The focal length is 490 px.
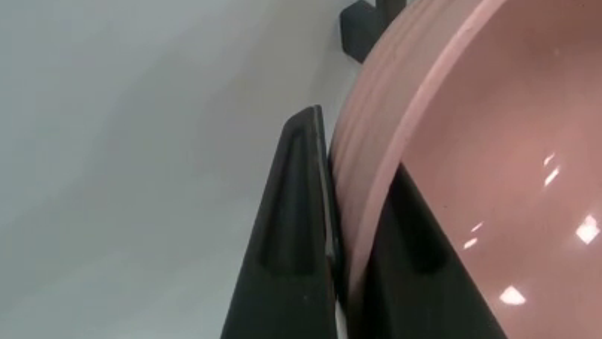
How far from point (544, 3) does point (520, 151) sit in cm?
4.9

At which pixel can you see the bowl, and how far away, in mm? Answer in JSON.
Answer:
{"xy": [566, 160], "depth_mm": 160}

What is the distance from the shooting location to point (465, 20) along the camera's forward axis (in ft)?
0.243

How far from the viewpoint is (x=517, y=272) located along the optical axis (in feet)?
0.534

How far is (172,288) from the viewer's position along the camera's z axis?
22.9cm

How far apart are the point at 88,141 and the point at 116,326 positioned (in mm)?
114

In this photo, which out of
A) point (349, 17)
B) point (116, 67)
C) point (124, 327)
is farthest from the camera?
point (124, 327)

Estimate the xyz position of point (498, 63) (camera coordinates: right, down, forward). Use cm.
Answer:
(5.8, -3.1, 14.2)

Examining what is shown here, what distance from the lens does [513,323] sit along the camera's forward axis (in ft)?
0.517

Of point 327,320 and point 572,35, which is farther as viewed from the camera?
point 572,35

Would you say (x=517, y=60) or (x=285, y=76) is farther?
(x=285, y=76)

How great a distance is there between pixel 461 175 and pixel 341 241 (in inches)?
3.33

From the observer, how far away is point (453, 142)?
0.493ft

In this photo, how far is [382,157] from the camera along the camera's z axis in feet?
0.254

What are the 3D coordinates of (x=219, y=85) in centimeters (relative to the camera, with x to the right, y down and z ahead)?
(-2.7, -2.7, 15.9)

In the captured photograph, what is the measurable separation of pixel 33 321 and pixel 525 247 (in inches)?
6.96

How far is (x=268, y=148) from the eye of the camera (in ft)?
0.664

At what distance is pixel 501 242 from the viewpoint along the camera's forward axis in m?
0.164
